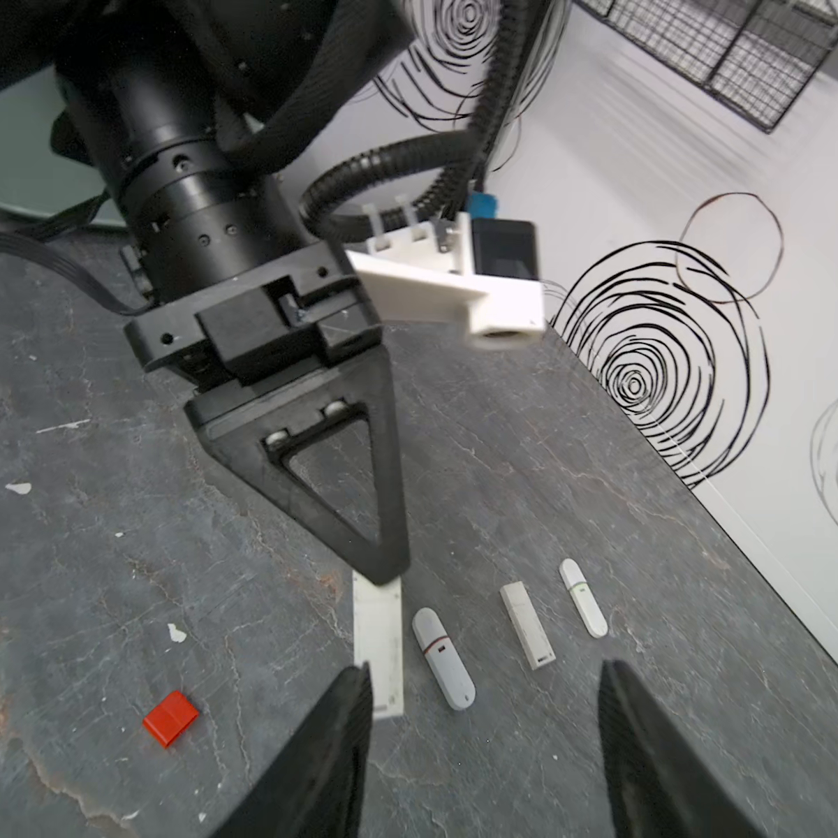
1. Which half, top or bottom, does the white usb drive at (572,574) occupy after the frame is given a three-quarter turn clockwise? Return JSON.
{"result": "top"}
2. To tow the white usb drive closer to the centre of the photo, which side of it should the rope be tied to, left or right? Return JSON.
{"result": "left"}
